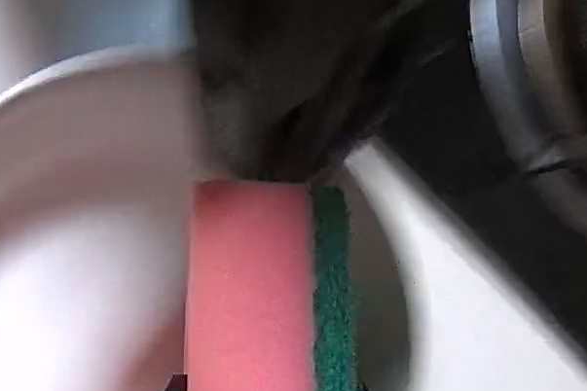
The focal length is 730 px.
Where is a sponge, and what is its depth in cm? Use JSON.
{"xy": [270, 312], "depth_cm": 12.4}
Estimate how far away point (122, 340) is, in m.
0.25
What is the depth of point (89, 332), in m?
0.24
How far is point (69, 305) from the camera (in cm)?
24.0
